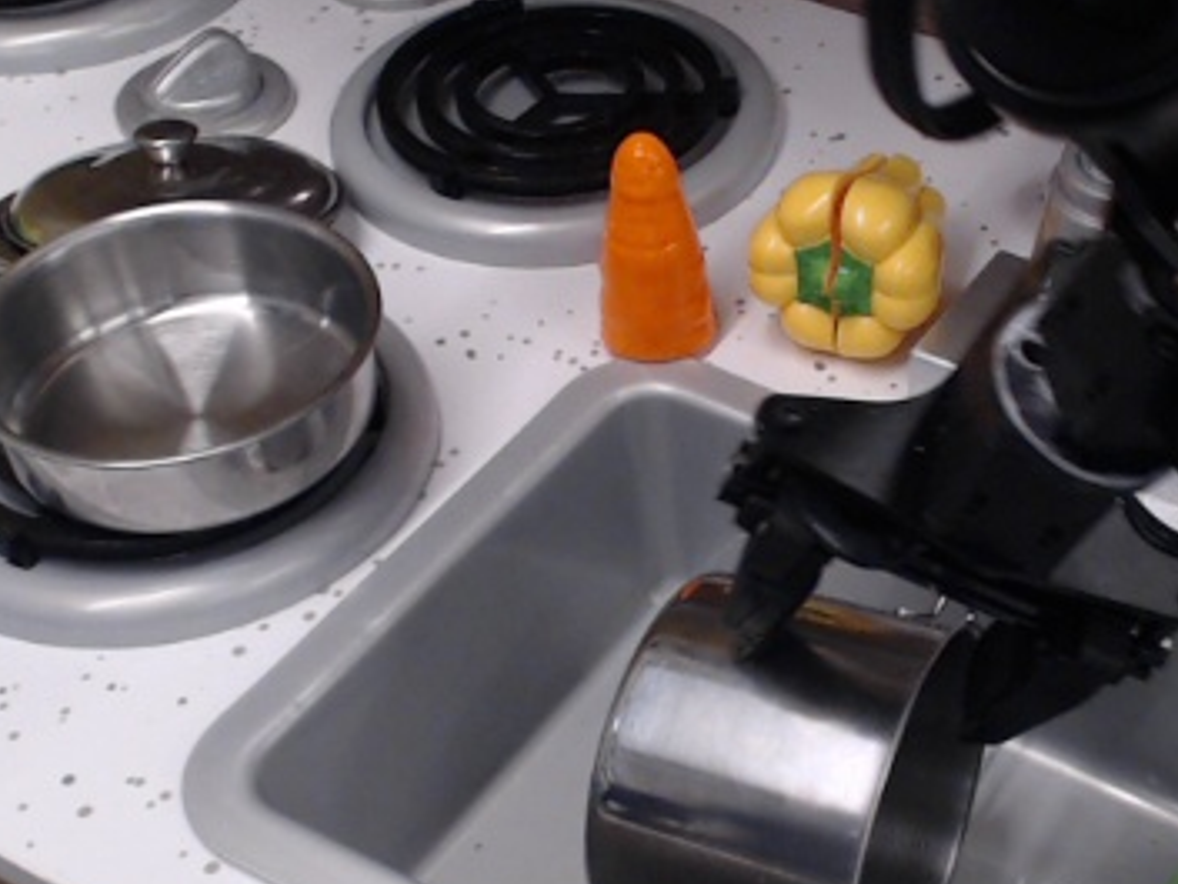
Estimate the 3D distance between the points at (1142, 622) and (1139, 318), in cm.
10.2
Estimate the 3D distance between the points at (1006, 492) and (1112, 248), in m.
0.057
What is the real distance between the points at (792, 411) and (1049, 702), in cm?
8.7
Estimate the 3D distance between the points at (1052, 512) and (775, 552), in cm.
5.9
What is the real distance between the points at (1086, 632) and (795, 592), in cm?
6.1
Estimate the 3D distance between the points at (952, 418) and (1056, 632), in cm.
5.2
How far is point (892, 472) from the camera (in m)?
0.400
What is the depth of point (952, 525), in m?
0.394
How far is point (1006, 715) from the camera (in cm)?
44.2
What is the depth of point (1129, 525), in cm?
41.8
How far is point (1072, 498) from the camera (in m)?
0.380
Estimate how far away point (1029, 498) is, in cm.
38.3
